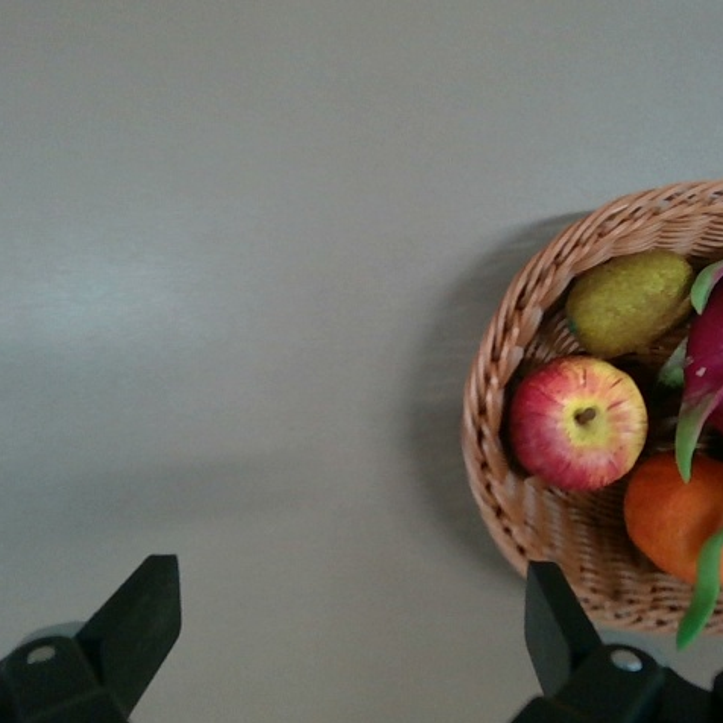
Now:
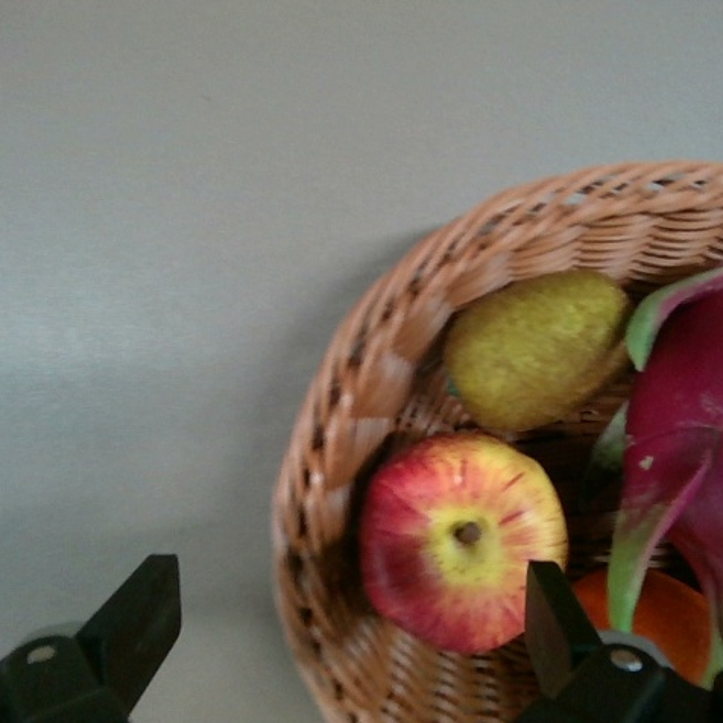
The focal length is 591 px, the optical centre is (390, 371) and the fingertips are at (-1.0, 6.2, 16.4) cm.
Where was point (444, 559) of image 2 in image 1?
[572, 430]
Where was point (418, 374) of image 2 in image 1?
[542, 319]
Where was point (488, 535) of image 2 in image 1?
[599, 416]
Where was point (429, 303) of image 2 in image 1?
[564, 271]
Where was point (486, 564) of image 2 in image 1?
[597, 434]
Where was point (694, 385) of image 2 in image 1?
out of view
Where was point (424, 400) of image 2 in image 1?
[544, 337]
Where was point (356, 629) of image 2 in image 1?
[508, 478]
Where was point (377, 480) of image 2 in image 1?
[526, 384]
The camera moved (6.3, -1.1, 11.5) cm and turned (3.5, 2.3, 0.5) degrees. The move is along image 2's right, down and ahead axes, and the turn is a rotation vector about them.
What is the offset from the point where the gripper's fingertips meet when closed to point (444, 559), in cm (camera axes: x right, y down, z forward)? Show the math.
In image 1: (572, 430)
Lens distortion: small
With the camera's turn undone = (572, 430) rotated by (-3.5, -2.3, -0.5) degrees = (548, 464)
Parallax in x = 548 - 444 = 104 px
Pixels from centre = 548 - 390 = 158 px
Depth = (focal length * move right - pixels from centre * move ahead) / parallax = (591 * 6.3 - 158 * 11.5) / 104 = (3723.3 - 1817) / 104 = 1906.3 / 104 = 18.3 cm
Right of the camera = (x - centre x) * depth / focal length = (444 - 390) * 18.3 / 591 = 1.7 cm
Down from the camera = (y - centre y) * depth / focal length = (559 - 371) * 18.3 / 591 = 5.8 cm
Offset = (right, down, depth) - fingertips = (1.7, 5.8, 18.3) - (-1.0, 6.2, 16.4) = (2.7, -0.4, 1.9) cm
Is that point where the fingertips would close? no
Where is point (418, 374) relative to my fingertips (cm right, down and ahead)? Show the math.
In image 1: (542, 319)
Lens distortion: small
With the camera's turn undone = (542, 319) rotated by (-3.5, -2.3, -0.5) degrees = (516, 354)
Parallax in x = 516 - 418 = 98 px
Pixels from centre = 516 - 390 = 126 px
Depth = (focal length * move right - pixels from centre * move ahead) / parallax = (591 * 6.3 - 126 * 11.5) / 98 = (3723.3 - 1449) / 98 = 2274.3 / 98 = 23.2 cm
Right of the camera = (x - centre x) * depth / focal length = (418 - 390) * 23.2 / 591 = 1.1 cm
Down from the camera = (y - centre y) * depth / focal length = (374 - 371) * 23.2 / 591 = 0.1 cm
Offset = (right, down, depth) - fingertips = (1.1, 0.1, 23.2) - (-1.0, 6.2, 16.4) = (2.1, -6.1, 6.8) cm
Is that point where the fingertips would close? no
